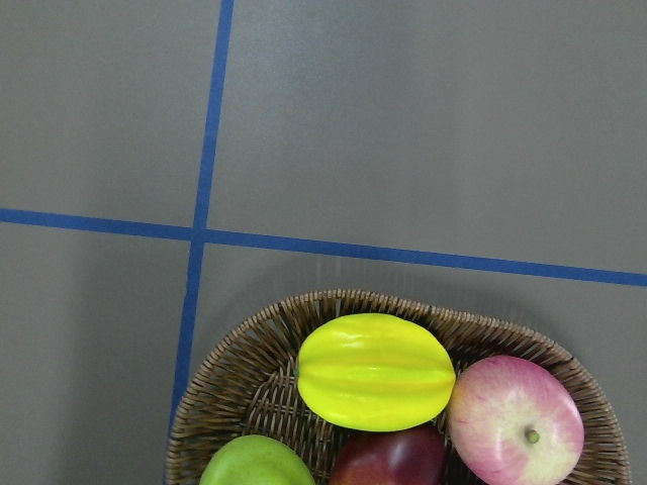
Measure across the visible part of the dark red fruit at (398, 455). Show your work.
True size ~ 6.8 cm
Endpoints: (340, 455), (445, 455)
Apparent size = 445 - 340 = 105 px
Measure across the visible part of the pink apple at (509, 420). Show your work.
True size ~ 8.0 cm
Endpoints: (449, 420), (581, 420)
Apparent size = 581 - 449 = 132 px
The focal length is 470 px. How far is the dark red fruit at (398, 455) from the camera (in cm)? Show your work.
Depth = focal length * true size / apparent size = 470 * 6.8 / 105 = 30.4 cm
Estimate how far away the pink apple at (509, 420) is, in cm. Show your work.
Depth = focal length * true size / apparent size = 470 * 8.0 / 132 = 28.5 cm
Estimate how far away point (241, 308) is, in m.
0.352
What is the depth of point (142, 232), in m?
0.349
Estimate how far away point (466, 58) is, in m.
0.383
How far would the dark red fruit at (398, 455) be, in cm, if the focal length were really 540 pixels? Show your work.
Depth = focal length * true size / apparent size = 540 * 6.8 / 105 = 35.0 cm
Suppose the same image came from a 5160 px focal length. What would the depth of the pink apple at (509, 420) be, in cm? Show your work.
Depth = focal length * true size / apparent size = 5160 * 8.0 / 132 = 312.7 cm
